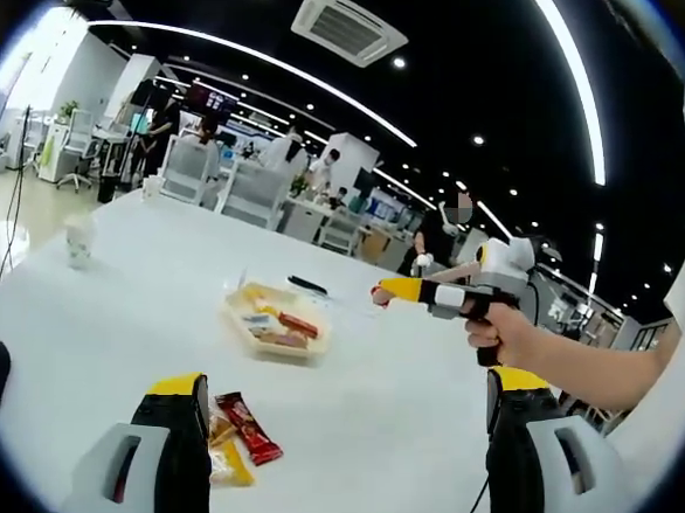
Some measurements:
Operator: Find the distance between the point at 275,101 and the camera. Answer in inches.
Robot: 184.2 inches
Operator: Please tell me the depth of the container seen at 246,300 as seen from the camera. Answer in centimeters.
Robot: 46.1 centimeters
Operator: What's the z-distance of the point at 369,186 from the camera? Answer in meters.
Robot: 4.137 meters
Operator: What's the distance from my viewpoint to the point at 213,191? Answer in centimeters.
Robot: 191.4 centimeters
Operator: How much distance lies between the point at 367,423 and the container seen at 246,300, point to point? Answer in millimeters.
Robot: 319 millimeters
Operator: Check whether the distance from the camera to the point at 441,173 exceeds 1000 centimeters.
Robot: no
